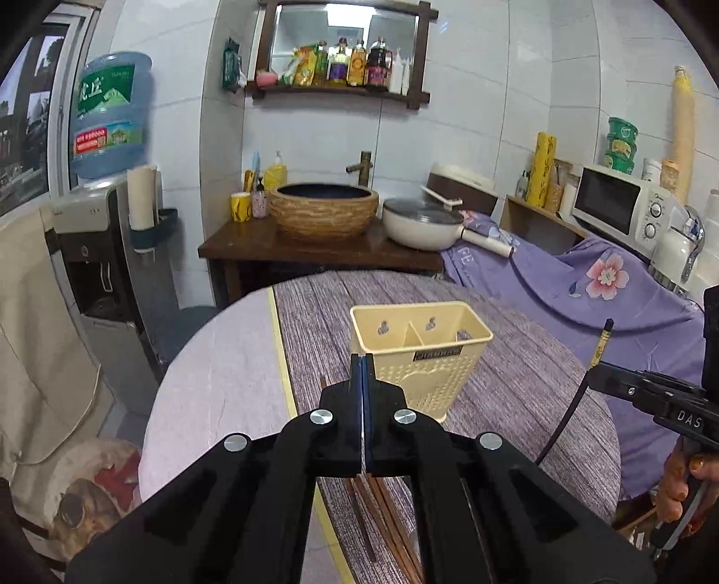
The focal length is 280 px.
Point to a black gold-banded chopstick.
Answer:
[602, 342]

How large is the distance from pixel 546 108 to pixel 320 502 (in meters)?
1.73

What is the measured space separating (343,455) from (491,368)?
451mm

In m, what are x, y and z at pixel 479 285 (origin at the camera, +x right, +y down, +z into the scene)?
(0.387, -0.015, 0.837)

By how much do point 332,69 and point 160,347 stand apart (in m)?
1.19

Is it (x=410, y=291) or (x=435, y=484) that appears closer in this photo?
(x=435, y=484)

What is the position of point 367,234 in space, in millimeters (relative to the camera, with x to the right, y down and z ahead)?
(30, -197, 974)

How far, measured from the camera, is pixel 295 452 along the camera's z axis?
0.207 feet

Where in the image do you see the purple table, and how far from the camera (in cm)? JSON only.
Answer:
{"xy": [517, 360], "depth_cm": 45.5}

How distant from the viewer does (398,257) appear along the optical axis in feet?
2.75

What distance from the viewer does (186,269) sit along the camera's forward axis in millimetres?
866

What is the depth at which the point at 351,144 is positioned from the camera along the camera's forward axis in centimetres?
107.3

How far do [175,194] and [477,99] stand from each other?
4.292ft

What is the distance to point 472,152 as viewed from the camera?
111.1cm

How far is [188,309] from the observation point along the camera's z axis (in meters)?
0.90

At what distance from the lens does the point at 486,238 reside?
80.6 cm

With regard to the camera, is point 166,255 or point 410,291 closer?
point 410,291

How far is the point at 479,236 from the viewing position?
2.669 feet

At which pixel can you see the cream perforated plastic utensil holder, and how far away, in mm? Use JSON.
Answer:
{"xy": [420, 348], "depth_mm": 247}

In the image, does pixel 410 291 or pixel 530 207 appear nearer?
pixel 410 291
